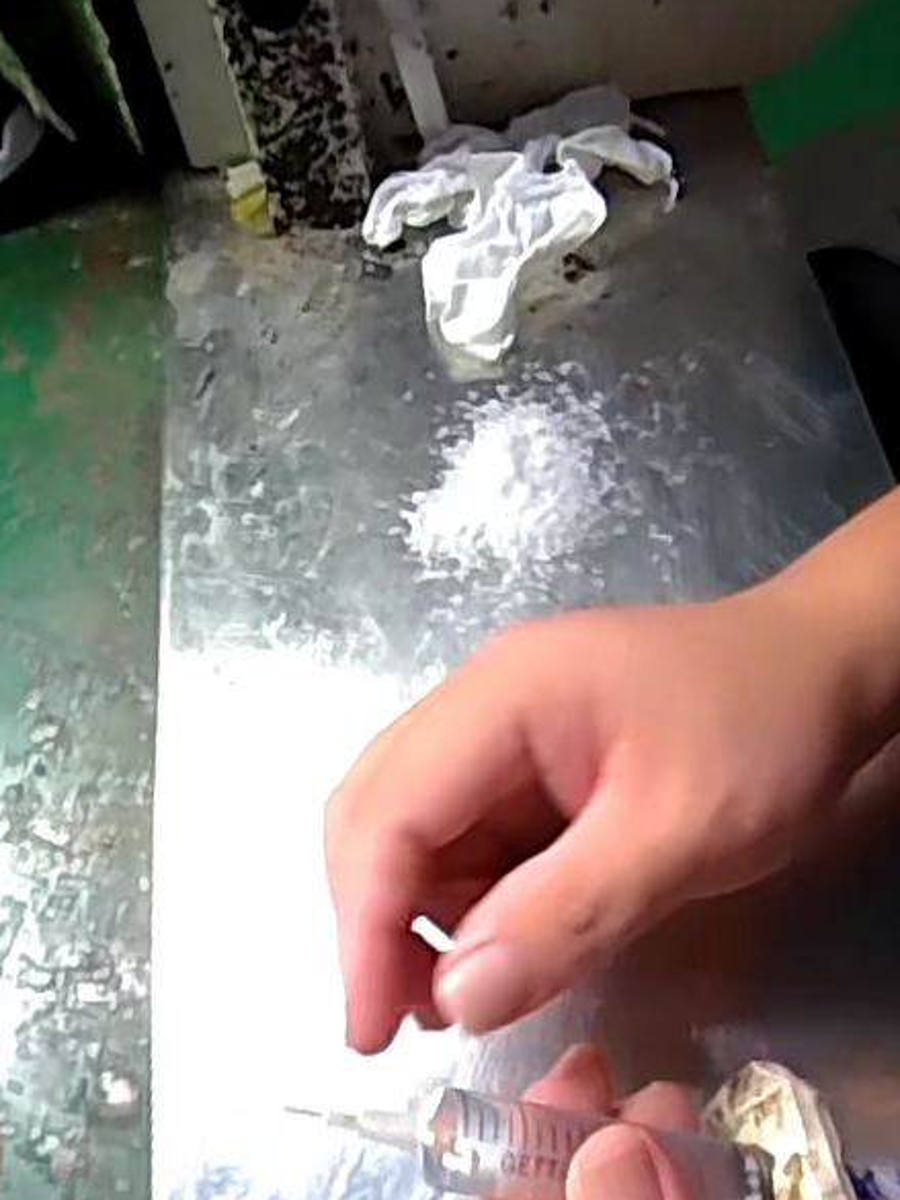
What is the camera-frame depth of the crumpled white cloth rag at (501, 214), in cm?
45.4
